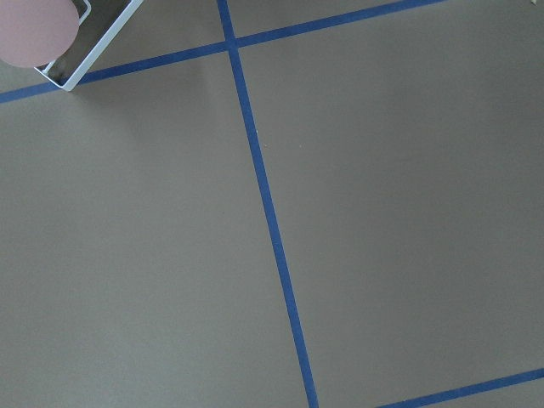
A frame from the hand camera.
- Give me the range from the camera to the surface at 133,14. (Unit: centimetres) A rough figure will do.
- About 40 centimetres.
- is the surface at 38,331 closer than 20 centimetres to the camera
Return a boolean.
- False
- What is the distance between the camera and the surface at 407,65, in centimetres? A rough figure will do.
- About 40 centimetres.
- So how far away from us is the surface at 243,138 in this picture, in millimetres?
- About 402 millimetres.
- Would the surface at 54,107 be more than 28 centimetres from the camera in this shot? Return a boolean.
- True
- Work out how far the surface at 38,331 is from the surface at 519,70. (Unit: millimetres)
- About 560 millimetres.
